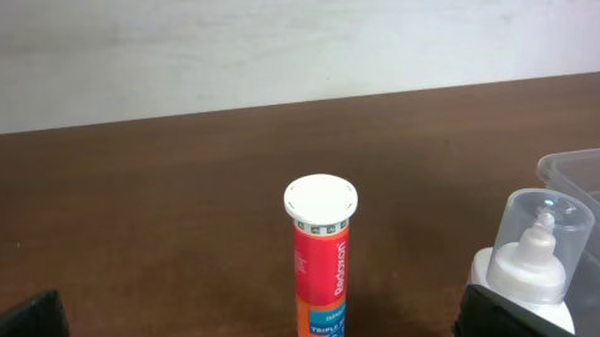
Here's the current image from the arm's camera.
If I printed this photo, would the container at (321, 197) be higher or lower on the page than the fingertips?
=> The container at (321, 197) is higher in the photo.
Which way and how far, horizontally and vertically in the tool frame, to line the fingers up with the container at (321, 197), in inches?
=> The sideways and vertical offset from the gripper's axis to the container at (321, 197) is 1.0 inches right and 0.9 inches down.
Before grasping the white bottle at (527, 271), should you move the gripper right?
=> Yes
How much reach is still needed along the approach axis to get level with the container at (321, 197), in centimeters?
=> Measured along the approach axis, the fingertips are short of the container at (321, 197) by 9.1 centimeters.
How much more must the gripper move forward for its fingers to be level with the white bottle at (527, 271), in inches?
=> Looking down the gripper's axis, the fingertips are behind the white bottle at (527, 271) by 3.0 inches.
